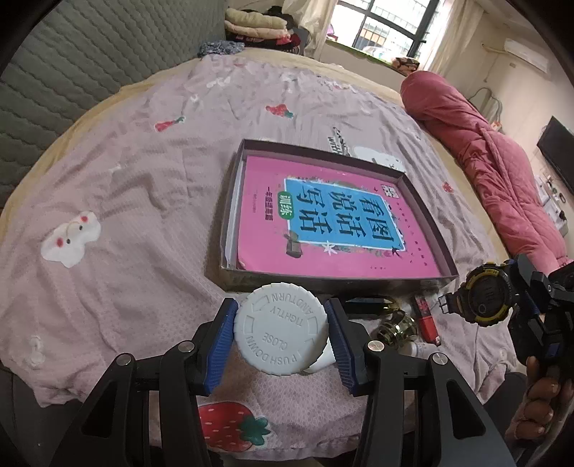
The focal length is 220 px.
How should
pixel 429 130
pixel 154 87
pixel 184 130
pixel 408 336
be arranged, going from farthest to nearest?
pixel 429 130 → pixel 154 87 → pixel 184 130 → pixel 408 336

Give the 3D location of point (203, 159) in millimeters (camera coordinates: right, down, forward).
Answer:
(-119, -129, 296)

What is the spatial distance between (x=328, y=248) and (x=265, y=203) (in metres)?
0.09

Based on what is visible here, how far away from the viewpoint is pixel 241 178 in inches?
11.37

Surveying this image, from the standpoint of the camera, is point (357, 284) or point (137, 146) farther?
point (137, 146)

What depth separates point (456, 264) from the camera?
0.32 meters

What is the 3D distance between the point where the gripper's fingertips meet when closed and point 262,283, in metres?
0.07

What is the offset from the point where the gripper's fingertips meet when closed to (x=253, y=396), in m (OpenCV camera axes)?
(-0.025, 0.090, 0.022)

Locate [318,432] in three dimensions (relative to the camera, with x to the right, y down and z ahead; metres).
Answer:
(0.031, 0.162, 0.141)

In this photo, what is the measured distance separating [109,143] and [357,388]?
44.2cm

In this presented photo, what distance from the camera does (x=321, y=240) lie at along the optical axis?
0.837 feet

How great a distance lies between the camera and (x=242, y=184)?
28.3cm

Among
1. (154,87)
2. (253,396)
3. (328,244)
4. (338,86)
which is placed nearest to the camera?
(253,396)

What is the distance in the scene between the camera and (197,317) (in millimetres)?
175

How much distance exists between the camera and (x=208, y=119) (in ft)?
1.21

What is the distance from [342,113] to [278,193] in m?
0.42

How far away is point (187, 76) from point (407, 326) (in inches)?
31.28

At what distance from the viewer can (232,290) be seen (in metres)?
0.20

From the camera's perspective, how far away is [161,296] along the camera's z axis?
0.17m

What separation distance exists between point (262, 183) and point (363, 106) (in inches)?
23.31

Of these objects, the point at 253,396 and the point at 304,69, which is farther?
the point at 304,69

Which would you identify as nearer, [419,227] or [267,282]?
[267,282]

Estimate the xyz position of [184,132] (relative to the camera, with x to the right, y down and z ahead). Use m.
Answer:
(-0.172, -0.199, 0.322)

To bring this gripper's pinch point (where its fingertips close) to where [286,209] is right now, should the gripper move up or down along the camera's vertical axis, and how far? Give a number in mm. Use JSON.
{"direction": "up", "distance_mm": 80}

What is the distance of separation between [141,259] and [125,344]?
85 mm

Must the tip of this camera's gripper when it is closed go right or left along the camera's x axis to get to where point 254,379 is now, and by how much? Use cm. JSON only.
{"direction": "left", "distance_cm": 2.4}

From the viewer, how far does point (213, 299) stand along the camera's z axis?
0.19 metres
